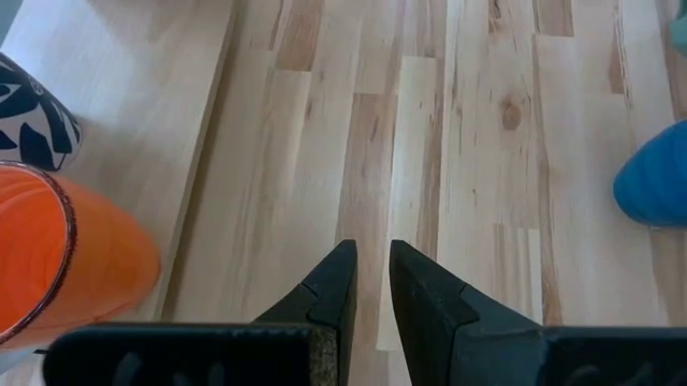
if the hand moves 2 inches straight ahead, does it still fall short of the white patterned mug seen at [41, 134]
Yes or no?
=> Yes.
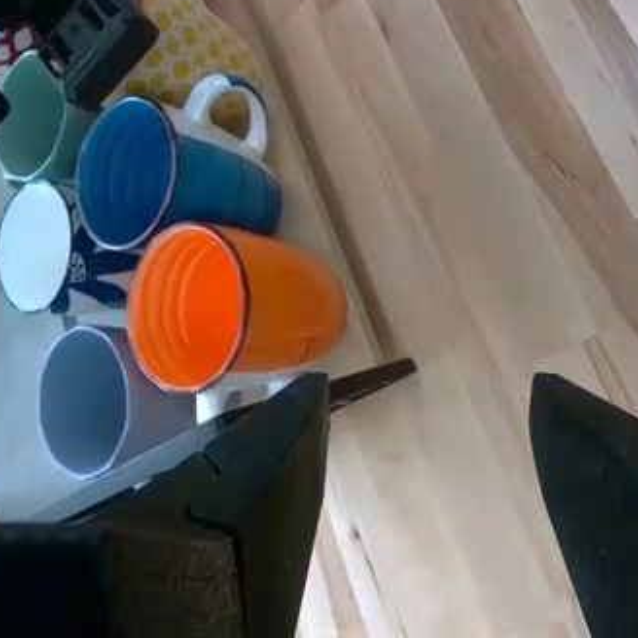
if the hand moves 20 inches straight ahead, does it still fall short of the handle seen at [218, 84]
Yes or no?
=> No.
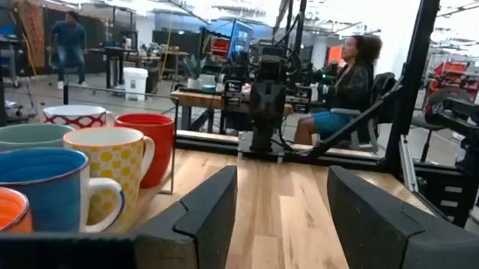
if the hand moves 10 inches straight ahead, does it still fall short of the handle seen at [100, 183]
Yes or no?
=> No.
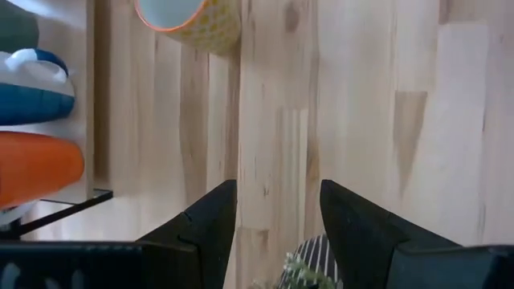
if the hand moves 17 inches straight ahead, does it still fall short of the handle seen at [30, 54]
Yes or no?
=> No.
